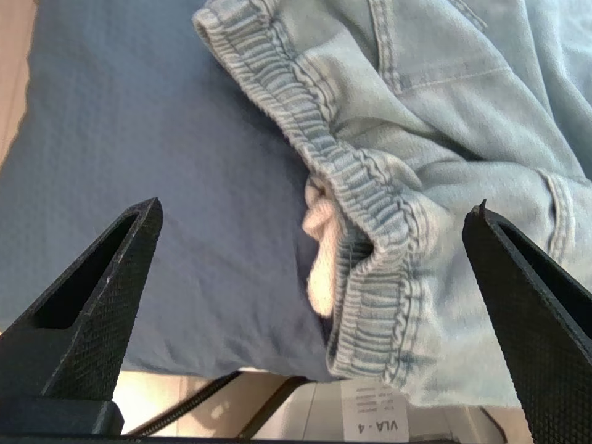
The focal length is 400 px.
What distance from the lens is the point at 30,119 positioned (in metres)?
0.272

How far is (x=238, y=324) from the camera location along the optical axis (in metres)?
0.290

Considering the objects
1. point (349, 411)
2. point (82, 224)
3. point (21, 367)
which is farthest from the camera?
point (349, 411)

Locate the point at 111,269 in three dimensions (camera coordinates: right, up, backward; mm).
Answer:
(-41, -11, -88)

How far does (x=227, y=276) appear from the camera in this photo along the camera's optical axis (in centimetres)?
27.7

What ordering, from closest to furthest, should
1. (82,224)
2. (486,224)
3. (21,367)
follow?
(21,367) < (486,224) < (82,224)

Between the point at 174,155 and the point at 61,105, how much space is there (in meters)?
0.087

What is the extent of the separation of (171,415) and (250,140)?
0.681 m

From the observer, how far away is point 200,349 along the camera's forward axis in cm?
29.6

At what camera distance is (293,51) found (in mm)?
256

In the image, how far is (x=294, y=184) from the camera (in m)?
0.281

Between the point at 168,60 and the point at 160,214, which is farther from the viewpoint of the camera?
the point at 168,60

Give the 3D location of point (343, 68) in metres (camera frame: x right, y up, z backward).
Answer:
(0.028, 0.092, -0.244)

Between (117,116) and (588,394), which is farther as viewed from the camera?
(117,116)

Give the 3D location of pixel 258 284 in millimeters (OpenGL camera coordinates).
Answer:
(-26, -44, -282)

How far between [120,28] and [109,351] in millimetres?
274

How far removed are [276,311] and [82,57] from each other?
0.228 m

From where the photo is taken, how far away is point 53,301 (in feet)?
0.264

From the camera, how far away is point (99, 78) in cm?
27.6

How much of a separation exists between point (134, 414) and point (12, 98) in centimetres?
75.2

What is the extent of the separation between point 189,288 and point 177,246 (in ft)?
0.100

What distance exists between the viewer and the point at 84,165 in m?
0.265

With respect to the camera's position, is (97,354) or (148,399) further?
(148,399)
